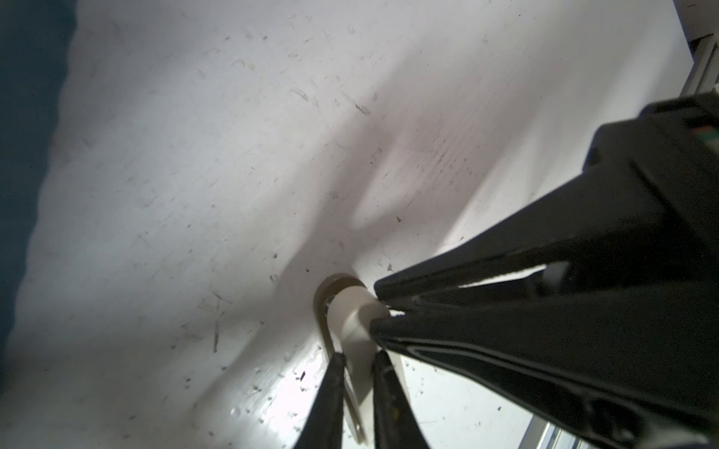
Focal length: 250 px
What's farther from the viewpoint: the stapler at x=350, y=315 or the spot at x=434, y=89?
That would be the spot at x=434, y=89.
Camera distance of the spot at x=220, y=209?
0.106 meters.
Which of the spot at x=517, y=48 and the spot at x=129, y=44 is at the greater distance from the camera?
It would be the spot at x=517, y=48.
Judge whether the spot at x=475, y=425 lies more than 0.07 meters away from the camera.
Yes
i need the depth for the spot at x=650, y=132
Roughly 0.069 meters from the viewpoint.
